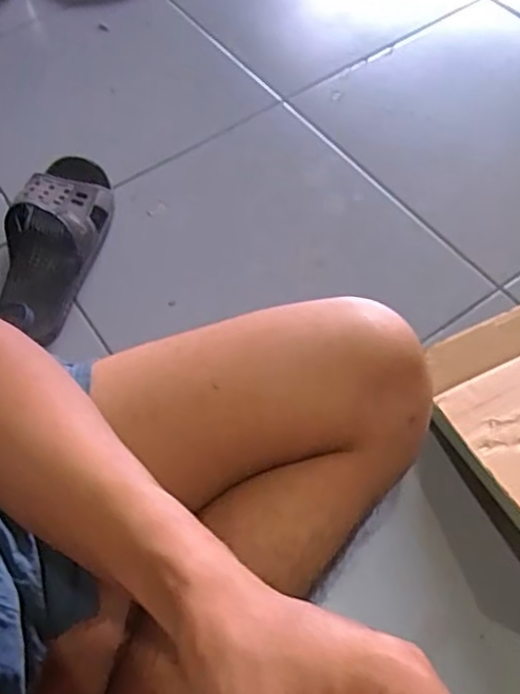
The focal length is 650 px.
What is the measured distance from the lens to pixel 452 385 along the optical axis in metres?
0.691

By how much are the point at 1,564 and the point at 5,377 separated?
15.6cm

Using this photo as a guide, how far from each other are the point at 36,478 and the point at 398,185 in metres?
0.712

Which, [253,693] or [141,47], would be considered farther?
[141,47]

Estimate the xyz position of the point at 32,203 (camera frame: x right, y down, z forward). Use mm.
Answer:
(-260, -163, 722)

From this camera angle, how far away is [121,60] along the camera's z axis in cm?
98.2

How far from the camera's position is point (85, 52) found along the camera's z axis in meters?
1.012

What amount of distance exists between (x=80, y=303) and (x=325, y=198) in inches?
12.76

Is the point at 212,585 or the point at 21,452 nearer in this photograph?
the point at 212,585

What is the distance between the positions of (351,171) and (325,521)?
19.90 inches

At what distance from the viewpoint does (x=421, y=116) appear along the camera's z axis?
0.897 meters

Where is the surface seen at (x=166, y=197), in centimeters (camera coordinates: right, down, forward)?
(-12.0, -19.2, 82.1)

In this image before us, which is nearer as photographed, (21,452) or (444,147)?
(21,452)

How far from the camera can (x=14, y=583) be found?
0.448 meters

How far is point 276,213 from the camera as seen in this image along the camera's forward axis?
0.796 m

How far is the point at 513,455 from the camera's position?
63.9 centimetres

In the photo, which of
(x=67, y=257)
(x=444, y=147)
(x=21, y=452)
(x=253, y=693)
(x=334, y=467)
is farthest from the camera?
(x=444, y=147)

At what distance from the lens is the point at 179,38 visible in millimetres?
983

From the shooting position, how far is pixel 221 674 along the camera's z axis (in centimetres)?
23.8

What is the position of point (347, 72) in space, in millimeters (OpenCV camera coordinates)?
(128, -403, 940)

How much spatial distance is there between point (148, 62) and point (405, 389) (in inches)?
29.12

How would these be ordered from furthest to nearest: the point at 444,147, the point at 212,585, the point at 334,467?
the point at 444,147 → the point at 334,467 → the point at 212,585

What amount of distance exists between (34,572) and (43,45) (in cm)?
90.7
